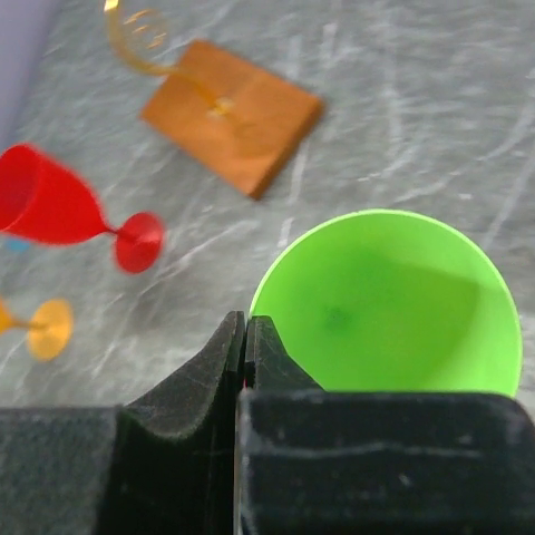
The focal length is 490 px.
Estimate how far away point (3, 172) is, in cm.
44.7
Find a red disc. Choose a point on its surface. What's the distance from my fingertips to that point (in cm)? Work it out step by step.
Where the fingertips would meet: at (250, 326), depth ≈ 14.9 cm
Red disc: at (137, 245), depth ≈ 55.6 cm
Ahead = object depth - fingertip depth = 55.6 - 14.9 = 40.7 cm
Right of the fingertips ≈ -14.6 cm
Down from the fingertips ≈ -4.1 cm
Straight-line distance = sqrt(ahead^2 + right^2 + down^2) = sqrt(40.7^2 + (-14.6)^2 + (-4.1)^2) = 43.4 cm
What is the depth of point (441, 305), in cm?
16.1
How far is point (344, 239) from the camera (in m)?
0.153
